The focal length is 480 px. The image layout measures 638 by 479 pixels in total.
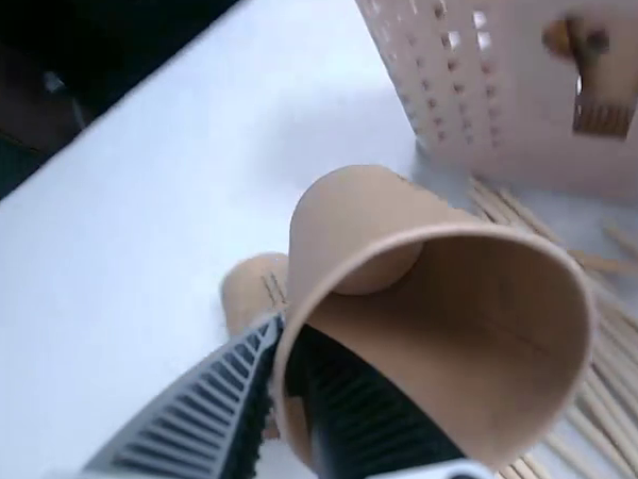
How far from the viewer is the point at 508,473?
23.2 centimetres

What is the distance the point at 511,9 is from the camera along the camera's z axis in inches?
6.76

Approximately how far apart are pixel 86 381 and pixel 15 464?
0.277ft

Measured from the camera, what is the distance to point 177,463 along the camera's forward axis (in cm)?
8.1

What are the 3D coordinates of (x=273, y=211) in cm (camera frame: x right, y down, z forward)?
(-3.3, -2.0, 34.6)

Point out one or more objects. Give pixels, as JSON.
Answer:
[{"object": "brown paper cup", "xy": [450, 307]}]

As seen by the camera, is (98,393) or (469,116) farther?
(98,393)

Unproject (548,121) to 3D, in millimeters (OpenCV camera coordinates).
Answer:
(106, -55, 226)

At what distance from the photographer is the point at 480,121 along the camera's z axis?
0.245 m

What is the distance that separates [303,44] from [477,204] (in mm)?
205

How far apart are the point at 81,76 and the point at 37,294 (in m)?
0.449

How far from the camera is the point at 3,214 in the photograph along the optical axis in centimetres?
48.3

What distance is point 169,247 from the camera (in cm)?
37.5

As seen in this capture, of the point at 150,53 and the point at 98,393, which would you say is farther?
the point at 150,53

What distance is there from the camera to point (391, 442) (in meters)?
0.087

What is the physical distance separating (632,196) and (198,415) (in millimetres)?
254

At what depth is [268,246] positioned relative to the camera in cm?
33.7

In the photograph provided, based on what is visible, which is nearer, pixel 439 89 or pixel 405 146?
pixel 439 89
